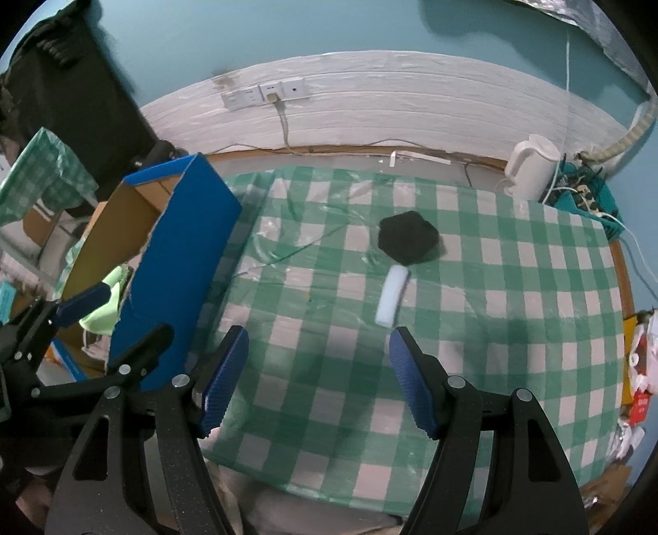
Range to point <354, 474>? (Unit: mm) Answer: About 175 mm from the camera.
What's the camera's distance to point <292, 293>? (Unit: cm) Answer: Point <292, 293> sits about 28.4 cm away.
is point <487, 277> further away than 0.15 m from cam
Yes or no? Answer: Yes
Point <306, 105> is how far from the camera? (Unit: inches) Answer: Estimated at 29.9 in.
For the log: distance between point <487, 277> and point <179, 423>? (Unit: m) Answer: That's roughly 0.317 m.
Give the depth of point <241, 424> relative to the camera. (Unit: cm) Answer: 21.6 cm or so.
